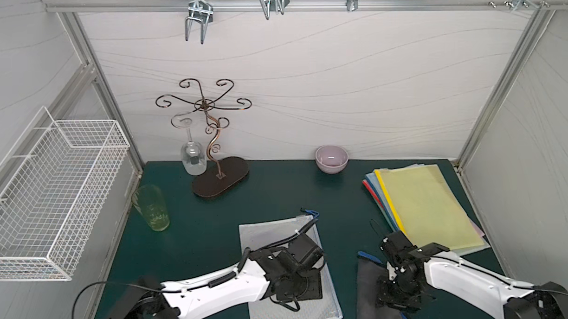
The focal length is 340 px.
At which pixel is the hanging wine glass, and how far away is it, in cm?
(192, 162), 99.5 cm
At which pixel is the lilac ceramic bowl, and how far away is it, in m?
(330, 160), 1.214 m
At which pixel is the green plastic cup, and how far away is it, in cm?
(149, 201), 100.9 cm
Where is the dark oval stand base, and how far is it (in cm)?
(222, 177), 118.5 cm
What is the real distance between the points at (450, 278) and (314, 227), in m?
0.507
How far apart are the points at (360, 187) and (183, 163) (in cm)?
59.7
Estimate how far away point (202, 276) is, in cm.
52.4
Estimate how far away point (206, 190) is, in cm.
113.5
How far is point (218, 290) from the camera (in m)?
0.515
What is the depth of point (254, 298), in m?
0.584
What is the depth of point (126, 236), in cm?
107.2
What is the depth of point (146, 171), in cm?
124.4
